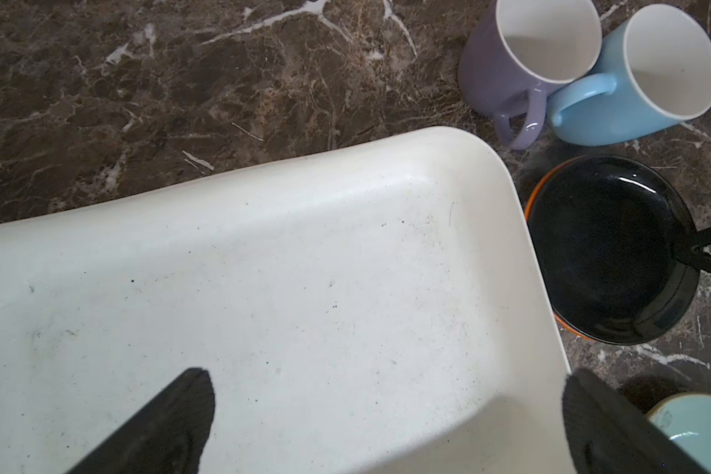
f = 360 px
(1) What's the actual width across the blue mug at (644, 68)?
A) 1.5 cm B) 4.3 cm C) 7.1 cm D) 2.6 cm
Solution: C
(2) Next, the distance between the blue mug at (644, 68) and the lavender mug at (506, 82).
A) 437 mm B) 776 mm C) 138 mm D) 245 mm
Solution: C
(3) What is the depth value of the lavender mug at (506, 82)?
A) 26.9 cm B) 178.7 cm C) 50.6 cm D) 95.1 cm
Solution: A
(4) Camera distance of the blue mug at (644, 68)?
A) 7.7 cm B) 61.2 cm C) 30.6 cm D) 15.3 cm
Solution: C
